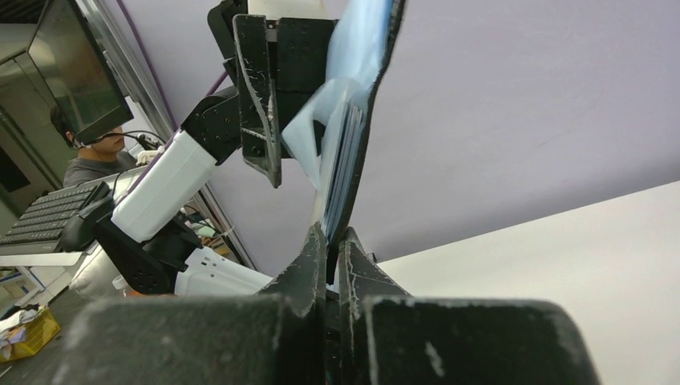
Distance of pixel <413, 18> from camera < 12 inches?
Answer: No.
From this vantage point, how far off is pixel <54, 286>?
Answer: I'd estimate 139.3 inches.
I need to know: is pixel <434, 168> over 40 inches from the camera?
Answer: No.
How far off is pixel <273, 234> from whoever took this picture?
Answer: Estimated at 32.3 inches.
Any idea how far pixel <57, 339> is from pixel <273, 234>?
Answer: They're about 116.6 inches apart.
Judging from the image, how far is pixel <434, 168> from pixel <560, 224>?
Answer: Roughly 10.4 inches in a straight line.
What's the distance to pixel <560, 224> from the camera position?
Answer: I'd say 26.4 inches.
